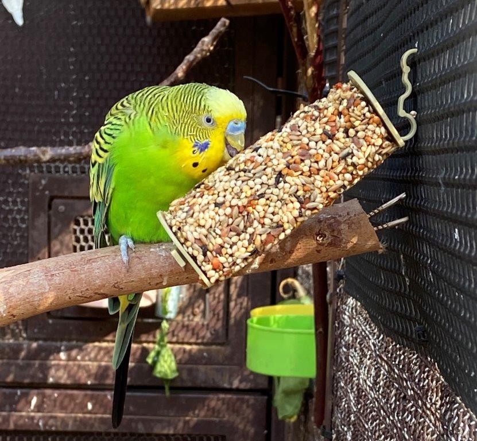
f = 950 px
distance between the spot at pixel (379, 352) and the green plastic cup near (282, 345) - 6 in
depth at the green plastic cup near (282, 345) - 27 in
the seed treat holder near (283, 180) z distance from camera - 18 in
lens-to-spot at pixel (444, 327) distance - 17 in
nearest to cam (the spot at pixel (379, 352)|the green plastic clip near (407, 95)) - the green plastic clip near (407, 95)
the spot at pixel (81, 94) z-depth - 32 in
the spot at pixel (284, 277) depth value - 33 in
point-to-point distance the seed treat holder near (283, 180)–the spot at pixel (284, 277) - 15 in
